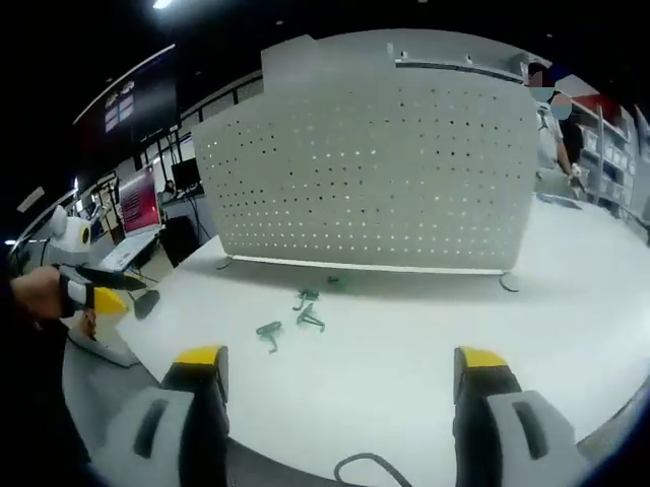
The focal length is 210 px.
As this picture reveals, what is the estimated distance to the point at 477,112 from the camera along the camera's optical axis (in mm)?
226

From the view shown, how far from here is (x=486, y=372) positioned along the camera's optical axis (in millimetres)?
62

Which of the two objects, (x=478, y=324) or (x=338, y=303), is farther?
(x=338, y=303)

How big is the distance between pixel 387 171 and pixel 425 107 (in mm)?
127

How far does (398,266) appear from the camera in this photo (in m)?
0.413

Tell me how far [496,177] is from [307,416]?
1.445 feet

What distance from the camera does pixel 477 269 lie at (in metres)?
0.362

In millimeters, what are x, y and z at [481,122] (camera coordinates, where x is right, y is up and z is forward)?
(223, 196, 232)

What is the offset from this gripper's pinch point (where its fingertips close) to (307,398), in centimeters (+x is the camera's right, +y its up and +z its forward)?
(-4.9, -13.0, 9.0)

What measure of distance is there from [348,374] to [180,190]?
318.4cm

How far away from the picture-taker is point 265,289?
420 mm

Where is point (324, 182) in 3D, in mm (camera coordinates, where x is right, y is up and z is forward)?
(-23, 118, 366)

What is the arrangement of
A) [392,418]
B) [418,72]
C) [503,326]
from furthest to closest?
1. [503,326]
2. [418,72]
3. [392,418]

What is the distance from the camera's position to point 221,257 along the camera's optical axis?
565 mm

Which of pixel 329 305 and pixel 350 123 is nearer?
pixel 350 123

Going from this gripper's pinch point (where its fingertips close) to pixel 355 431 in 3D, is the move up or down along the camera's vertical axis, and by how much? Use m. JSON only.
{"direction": "down", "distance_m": 0.147}

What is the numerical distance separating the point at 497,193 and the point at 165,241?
1105mm

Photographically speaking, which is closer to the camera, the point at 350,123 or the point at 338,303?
the point at 350,123

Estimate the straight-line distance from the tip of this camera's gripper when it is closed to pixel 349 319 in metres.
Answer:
0.210

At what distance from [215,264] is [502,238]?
69.2 centimetres

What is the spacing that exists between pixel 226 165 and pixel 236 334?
1.139ft

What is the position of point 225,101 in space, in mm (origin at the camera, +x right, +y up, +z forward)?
(-2180, 2878, 3040)

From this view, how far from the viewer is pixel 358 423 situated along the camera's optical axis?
0.182 meters

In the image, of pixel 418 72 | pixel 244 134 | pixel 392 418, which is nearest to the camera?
pixel 392 418

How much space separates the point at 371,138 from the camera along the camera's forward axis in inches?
11.99

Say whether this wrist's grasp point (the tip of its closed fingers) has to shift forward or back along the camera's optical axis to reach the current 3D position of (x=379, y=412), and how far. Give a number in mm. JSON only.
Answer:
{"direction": "forward", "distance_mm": 63}

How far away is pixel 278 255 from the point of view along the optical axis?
1.604ft
